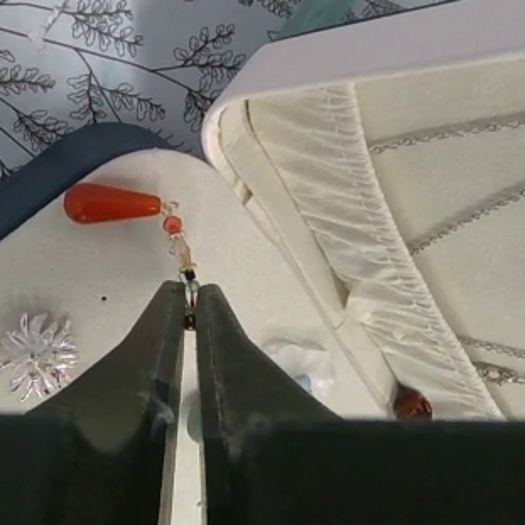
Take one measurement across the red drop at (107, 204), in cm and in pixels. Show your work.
Real size ≈ 2.2 cm
Edge pixels: (64, 204), (161, 204)
Size in pixels = 161 - 64 = 97 px
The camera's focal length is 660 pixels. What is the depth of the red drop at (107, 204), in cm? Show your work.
Distance = focal length * real size / size in pixels = 660 * 2.2 / 97 = 15.0 cm
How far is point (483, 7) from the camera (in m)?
0.102
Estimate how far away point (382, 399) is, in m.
0.204
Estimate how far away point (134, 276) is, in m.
0.158
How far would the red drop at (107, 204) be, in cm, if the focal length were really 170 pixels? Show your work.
Distance = focal length * real size / size in pixels = 170 * 2.2 / 97 = 3.9 cm
